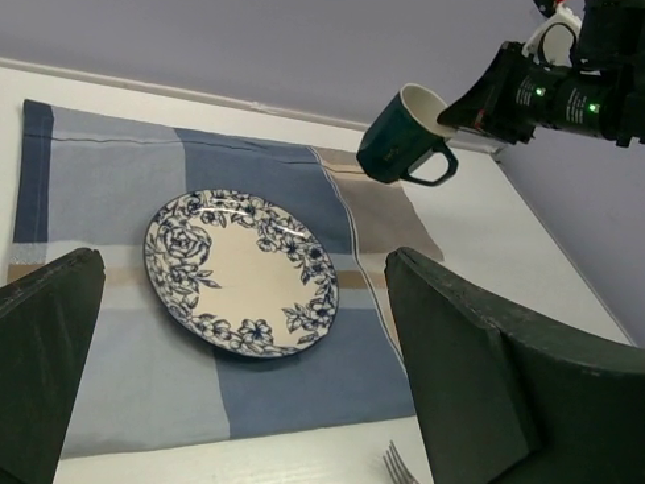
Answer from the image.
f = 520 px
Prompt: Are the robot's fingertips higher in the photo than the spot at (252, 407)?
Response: Yes.

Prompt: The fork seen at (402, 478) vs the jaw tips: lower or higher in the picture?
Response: In the picture, the fork seen at (402, 478) appears lower than the jaw tips.

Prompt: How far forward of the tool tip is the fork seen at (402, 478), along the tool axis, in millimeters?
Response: Around 12mm forward.

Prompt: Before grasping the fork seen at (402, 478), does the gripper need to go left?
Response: No

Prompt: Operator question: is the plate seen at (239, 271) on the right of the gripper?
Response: No

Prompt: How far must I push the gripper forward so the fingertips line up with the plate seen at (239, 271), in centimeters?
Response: Roughly 20.6cm.

